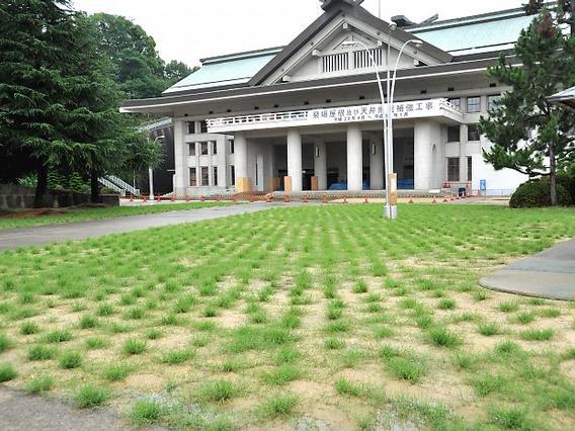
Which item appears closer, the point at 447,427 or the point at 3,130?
the point at 447,427

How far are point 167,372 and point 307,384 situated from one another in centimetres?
111

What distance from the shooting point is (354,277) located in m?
7.72

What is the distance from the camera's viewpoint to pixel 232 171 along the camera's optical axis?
53.2 metres

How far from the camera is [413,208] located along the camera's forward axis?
24314 millimetres

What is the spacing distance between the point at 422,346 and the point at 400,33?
38.7 meters

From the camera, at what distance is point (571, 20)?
23337mm

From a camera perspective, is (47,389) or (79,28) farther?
(79,28)

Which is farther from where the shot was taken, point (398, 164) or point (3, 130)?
point (398, 164)

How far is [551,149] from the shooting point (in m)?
21.7

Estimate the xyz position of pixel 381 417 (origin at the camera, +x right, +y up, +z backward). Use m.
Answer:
(0.58, -1.25, -3.18)

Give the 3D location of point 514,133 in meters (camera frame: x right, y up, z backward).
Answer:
(9.53, 3.46, -21.60)

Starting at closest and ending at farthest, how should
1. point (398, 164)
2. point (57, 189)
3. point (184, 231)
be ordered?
point (184, 231) < point (57, 189) < point (398, 164)

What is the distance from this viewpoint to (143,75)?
78047mm

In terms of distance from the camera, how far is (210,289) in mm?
6844

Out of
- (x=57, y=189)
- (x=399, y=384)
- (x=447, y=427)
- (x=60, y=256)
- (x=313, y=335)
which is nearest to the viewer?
(x=447, y=427)

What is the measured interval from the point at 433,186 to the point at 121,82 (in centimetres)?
5502

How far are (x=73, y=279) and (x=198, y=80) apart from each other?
50968 millimetres

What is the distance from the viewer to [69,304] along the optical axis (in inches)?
250

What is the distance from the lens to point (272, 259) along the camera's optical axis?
31.9ft

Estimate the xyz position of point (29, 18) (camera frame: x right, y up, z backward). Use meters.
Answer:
(-11.45, 8.75, -23.06)

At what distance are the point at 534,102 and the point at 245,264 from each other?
57.0ft

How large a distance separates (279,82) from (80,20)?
23.3m
